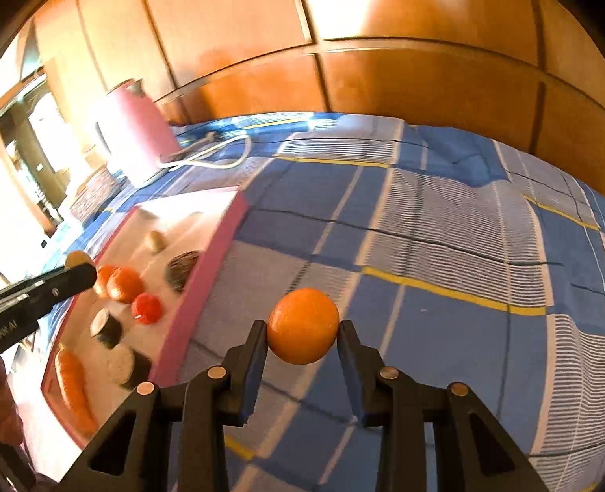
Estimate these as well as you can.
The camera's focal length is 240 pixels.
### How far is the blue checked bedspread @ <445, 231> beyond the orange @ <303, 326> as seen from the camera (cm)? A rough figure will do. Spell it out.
nine centimetres

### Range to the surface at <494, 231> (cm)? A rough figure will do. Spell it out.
eighteen centimetres

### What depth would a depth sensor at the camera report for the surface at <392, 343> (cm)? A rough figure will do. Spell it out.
fourteen centimetres

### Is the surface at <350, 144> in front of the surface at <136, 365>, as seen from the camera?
nope

